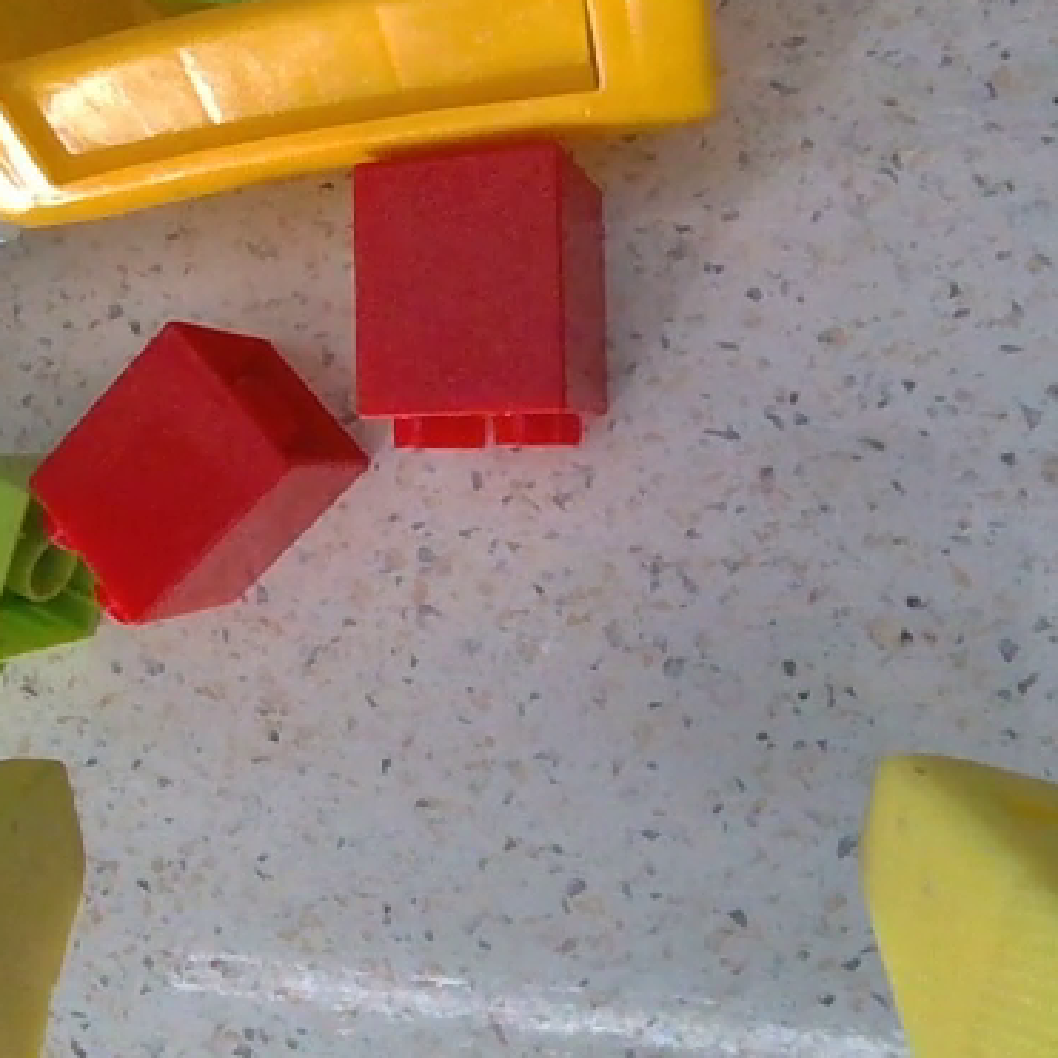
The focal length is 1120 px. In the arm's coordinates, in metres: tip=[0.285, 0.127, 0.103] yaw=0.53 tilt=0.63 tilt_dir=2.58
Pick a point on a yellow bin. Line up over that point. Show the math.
Yellow bin: pixel (392, 64)
Spot straight below the gripper: (648, 663)
Offset right in the picture ~ -0.027 m
Offset up in the picture ~ 0.088 m
Picture right, in the arm's axes = (cos(yaw), sin(yaw)) = (cos(0.53), sin(0.53)) = (0.863, 0.506)
Picture up, in the arm's axes = (-sin(yaw), cos(yaw)) = (-0.506, 0.863)
Move = offset right * picture right + offset up * picture up = -0.027 * (0.863, 0.506) + 0.088 * (-0.506, 0.863) = (-0.068, 0.062) m
New position = tip + move = (0.285, 0.127) + (-0.068, 0.062) = (0.217, 0.189) m
Length of the move = sqrt((-0.068)**2 + 0.062**2) = 0.092 m
Already lined up (within 0.02 m)? 0.092 >= 0.02, so no
